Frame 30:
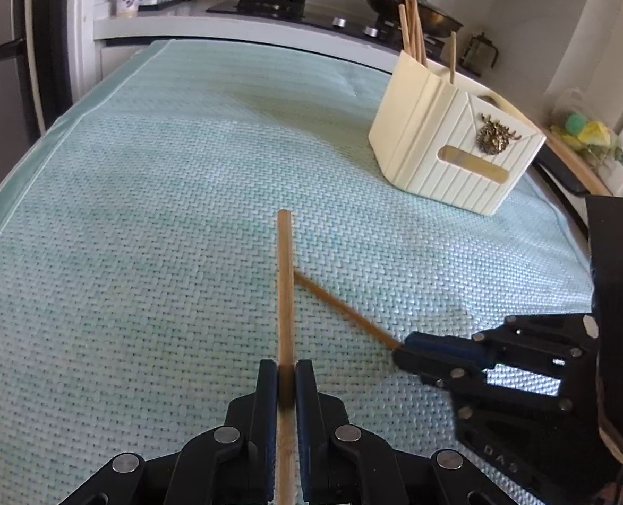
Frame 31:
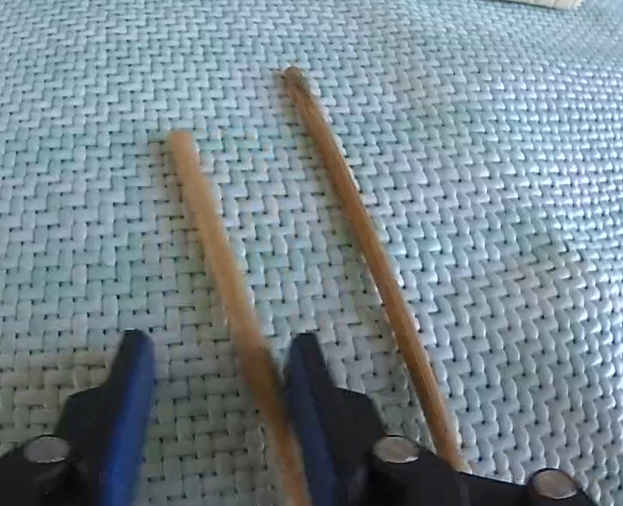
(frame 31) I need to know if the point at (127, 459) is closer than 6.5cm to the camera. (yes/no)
No.
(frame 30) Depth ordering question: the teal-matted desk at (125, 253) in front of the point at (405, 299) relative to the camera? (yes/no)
Yes.
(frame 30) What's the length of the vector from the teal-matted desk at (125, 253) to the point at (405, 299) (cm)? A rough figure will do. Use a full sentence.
The estimated distance from the point at (405, 299) to the teal-matted desk at (125, 253) is 20cm.
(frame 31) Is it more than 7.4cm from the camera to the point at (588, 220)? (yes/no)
Yes.
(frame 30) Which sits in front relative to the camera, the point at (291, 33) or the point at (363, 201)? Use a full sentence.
Checking the point at (291, 33) against the point at (363, 201), the one with less depth is the point at (363, 201).
